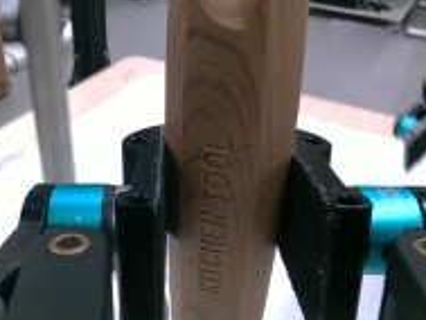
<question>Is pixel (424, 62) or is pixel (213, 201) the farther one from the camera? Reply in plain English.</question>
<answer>Ranking pixel (424, 62) and pixel (213, 201) by depth, the farther comes out as pixel (424, 62).</answer>
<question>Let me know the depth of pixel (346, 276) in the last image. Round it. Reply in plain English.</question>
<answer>Pixel (346, 276) in the last image has a depth from the camera of 3 in.</answer>
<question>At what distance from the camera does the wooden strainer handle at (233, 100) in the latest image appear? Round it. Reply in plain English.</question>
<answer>The distance between the lens and the wooden strainer handle at (233, 100) in the latest image is 3 in.</answer>
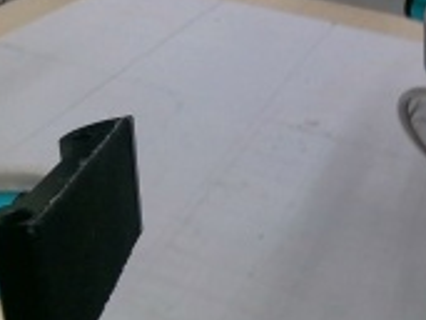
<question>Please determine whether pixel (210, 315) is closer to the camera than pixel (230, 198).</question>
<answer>yes</answer>
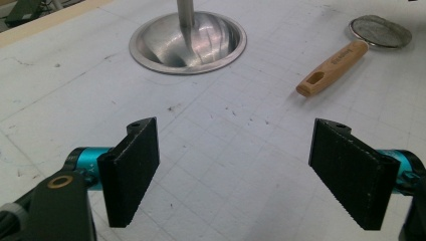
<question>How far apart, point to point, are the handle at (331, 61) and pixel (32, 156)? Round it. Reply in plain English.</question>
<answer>The handle at (331, 61) and pixel (32, 156) are 11 in apart.</answer>
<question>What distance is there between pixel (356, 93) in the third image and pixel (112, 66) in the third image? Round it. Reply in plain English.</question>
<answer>Pixel (356, 93) in the third image and pixel (112, 66) in the third image sit about 10 in from each other.</answer>
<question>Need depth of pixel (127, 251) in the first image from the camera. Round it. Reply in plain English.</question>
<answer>The photo places pixel (127, 251) in the first image at a depth of 3 in.</answer>
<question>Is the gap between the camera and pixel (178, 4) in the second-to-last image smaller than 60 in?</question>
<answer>yes</answer>
